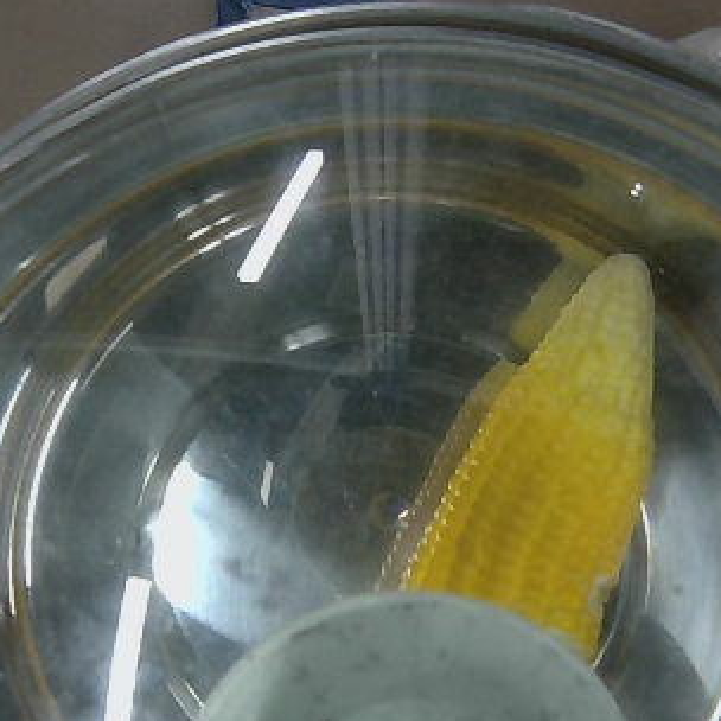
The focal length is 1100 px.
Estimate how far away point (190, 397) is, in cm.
24.9
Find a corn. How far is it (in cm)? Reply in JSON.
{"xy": [537, 482], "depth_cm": 23.5}
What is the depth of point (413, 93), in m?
0.193
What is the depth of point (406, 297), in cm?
24.3
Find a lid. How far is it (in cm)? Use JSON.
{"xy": [119, 423], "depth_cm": 24.4}
